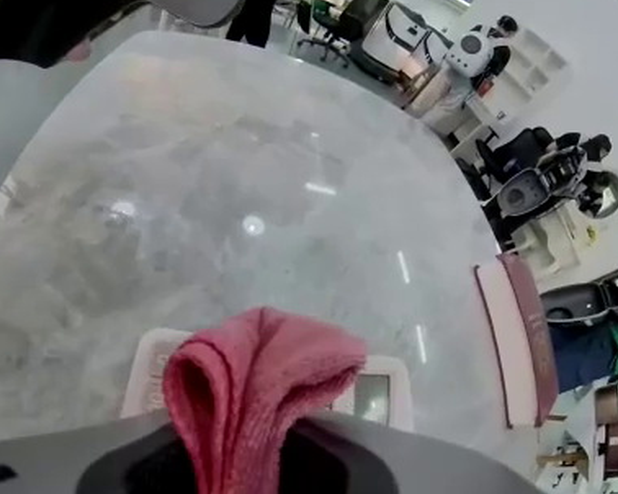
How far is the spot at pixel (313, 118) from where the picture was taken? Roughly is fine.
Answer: I'd estimate 29 centimetres.
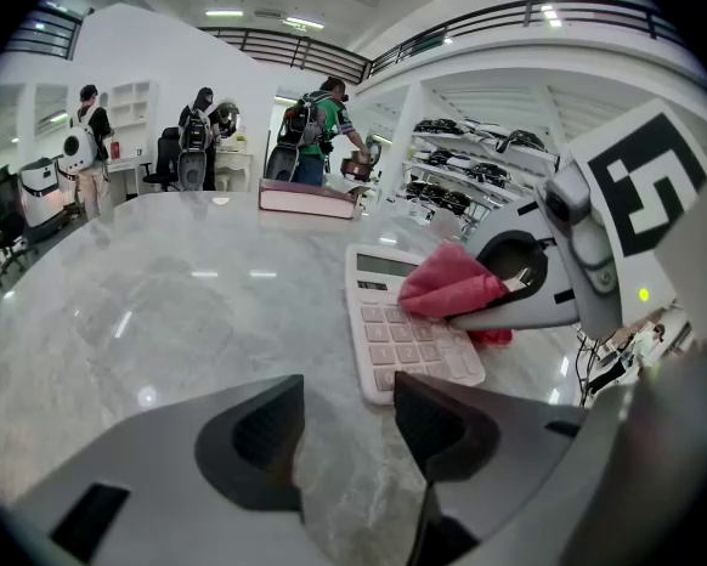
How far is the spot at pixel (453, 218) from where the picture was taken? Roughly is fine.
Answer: I'd estimate 140 centimetres.
